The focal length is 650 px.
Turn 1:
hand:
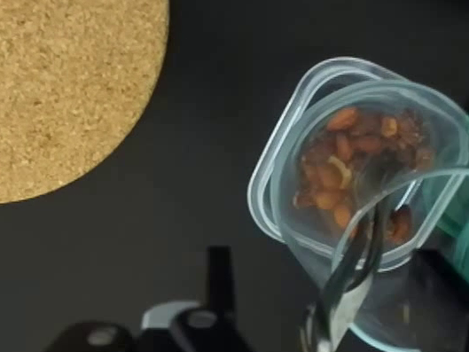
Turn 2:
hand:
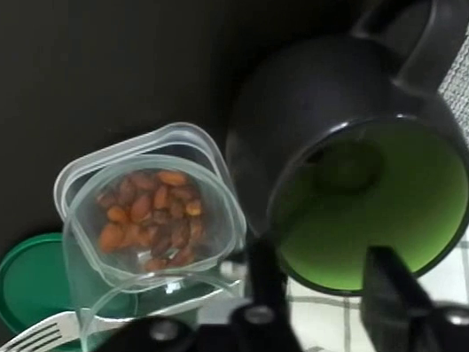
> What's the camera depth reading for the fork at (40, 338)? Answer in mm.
~400 millimeters
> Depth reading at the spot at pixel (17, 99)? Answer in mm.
~332 millimeters
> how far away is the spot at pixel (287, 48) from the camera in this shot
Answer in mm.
~313 millimeters
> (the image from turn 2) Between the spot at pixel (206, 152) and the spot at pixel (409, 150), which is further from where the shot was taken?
the spot at pixel (206, 152)
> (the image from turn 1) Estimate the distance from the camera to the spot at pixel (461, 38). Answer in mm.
~318 millimeters
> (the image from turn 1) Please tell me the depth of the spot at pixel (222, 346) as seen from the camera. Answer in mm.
~113 millimeters
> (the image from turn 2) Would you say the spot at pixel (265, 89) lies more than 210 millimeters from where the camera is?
yes
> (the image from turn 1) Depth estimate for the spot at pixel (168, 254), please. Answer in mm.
~334 millimeters
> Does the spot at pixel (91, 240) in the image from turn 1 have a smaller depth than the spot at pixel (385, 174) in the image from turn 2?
no
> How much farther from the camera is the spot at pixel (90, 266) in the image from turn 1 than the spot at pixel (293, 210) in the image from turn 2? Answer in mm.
60 millimeters
